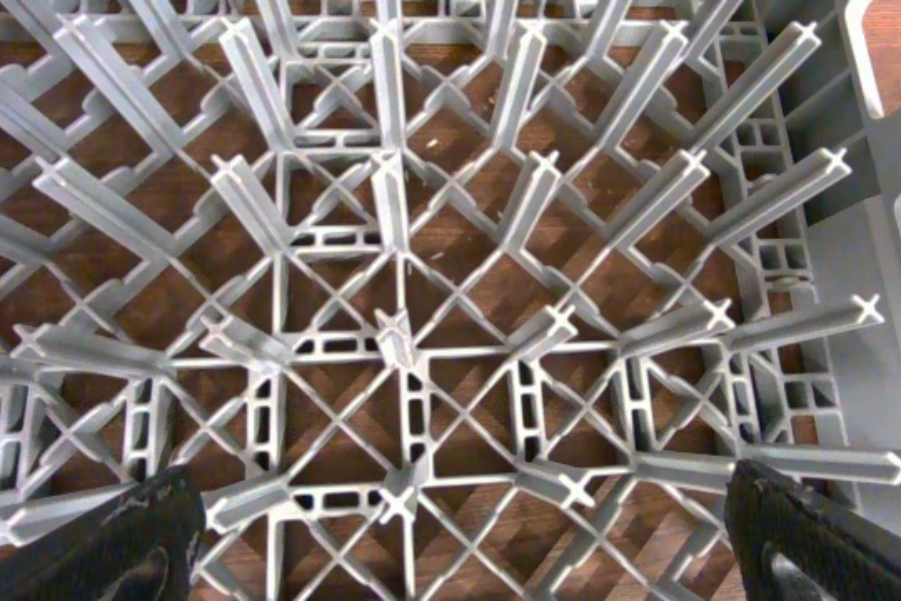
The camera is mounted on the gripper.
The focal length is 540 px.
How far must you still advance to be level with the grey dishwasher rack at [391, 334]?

roughly 7.9 cm

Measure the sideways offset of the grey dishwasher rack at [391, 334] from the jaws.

left 2.4 cm

